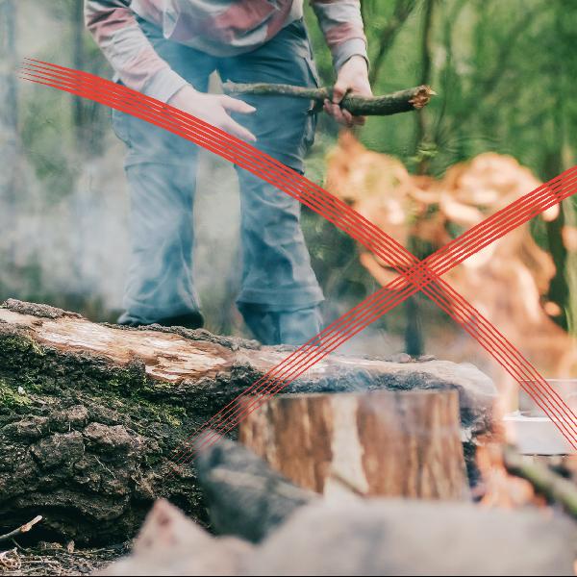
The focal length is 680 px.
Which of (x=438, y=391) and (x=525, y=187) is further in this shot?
(x=525, y=187)

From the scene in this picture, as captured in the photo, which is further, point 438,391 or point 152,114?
point 152,114

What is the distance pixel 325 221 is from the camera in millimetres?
3213

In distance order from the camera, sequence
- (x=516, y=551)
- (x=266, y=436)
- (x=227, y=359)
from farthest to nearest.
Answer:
(x=227, y=359)
(x=266, y=436)
(x=516, y=551)

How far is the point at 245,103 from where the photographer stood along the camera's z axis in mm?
3098

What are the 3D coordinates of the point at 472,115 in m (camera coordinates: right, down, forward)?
(0.90, -0.85, 3.34)

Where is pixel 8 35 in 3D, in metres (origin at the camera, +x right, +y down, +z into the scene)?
(-1.30, -1.17, 3.15)

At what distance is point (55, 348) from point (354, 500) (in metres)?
1.38

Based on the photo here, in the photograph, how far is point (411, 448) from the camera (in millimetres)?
2410

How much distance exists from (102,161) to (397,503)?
2292 mm

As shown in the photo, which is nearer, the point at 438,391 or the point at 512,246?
the point at 438,391

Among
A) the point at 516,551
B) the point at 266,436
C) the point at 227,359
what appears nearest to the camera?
the point at 516,551

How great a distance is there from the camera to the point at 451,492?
244 centimetres

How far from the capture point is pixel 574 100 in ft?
11.2

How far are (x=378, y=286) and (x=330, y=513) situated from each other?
1940 millimetres

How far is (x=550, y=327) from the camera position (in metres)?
3.44

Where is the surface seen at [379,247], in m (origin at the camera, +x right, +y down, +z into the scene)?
(0.43, -0.19, 3.22)

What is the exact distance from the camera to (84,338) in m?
2.91

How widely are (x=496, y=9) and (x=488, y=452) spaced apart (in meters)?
2.14

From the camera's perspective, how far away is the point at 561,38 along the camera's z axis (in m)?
3.40

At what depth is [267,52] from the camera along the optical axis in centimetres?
311

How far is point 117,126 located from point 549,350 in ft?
7.72

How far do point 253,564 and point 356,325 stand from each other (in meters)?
1.85
